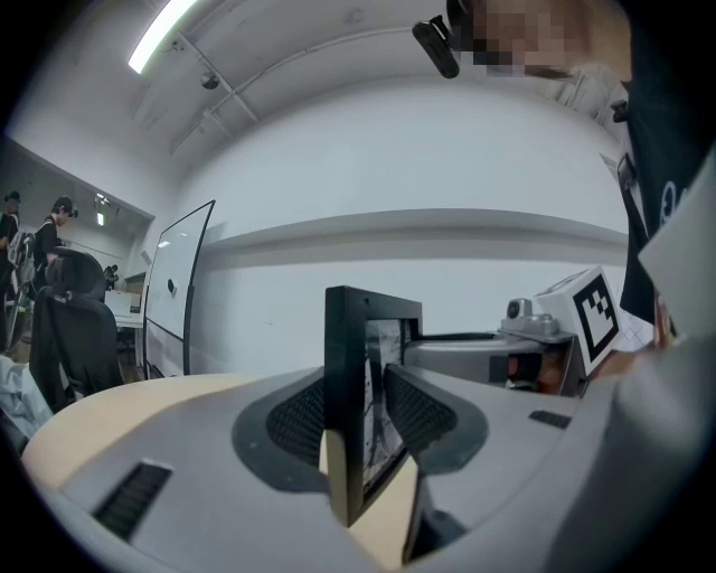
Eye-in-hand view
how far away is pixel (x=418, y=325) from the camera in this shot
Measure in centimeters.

~15.0 cm

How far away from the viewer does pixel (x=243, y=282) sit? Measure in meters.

~0.996 m

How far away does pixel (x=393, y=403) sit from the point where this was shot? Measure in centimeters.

~9.8 cm

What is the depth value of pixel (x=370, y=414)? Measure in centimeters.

~9.8 cm

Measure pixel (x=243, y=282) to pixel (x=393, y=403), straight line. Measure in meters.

~1.197 m

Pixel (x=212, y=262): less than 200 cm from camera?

yes

